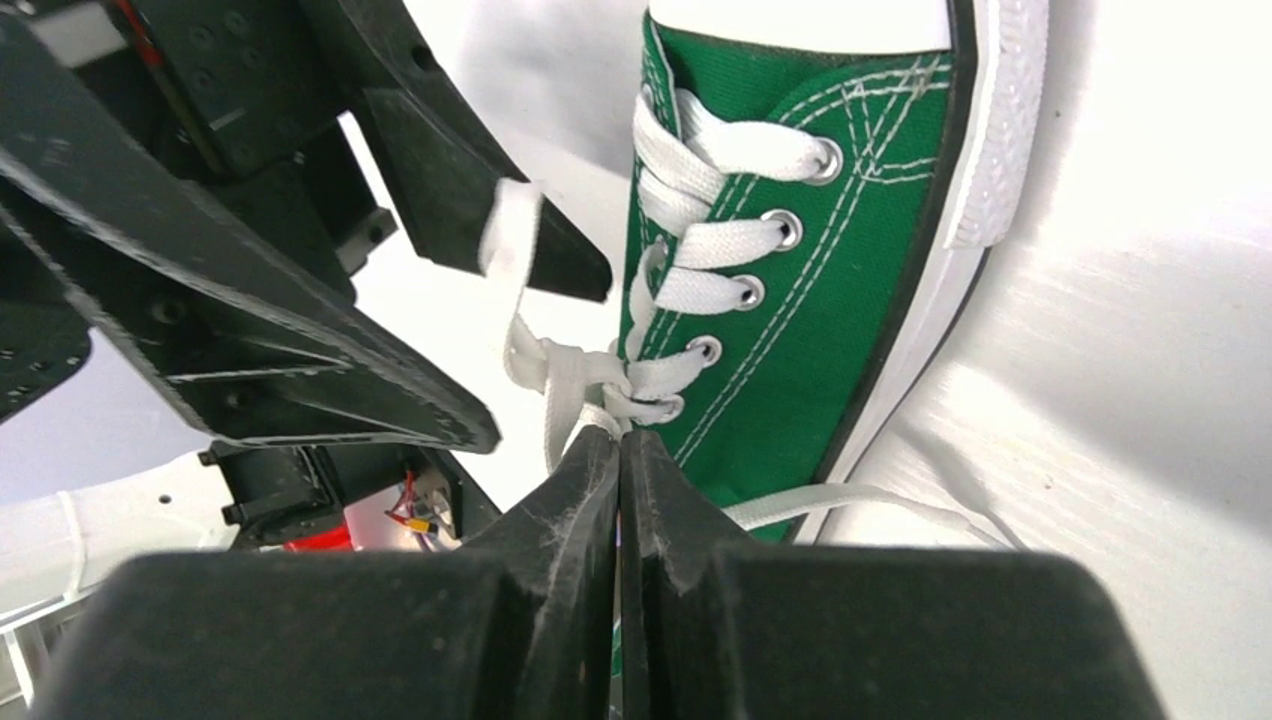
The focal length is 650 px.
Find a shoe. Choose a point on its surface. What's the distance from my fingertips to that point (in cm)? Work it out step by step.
Where the fingertips would meet: at (620, 437), depth ≈ 14.9 cm
Shoe: at (836, 113), depth ≈ 12.5 cm
Ahead = object depth − fingertip depth = 12.5 − 14.9 = -2.4 cm
Right of the fingertips ≈ 4.2 cm
Down from the fingertips ≈ -6.6 cm
Total distance = √(ahead² + right² + down²) = √((-2.4)² + 4.2² + (-6.6)²) = 8.2 cm
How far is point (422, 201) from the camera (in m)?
0.197
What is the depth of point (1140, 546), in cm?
14.4
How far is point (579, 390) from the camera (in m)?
0.153
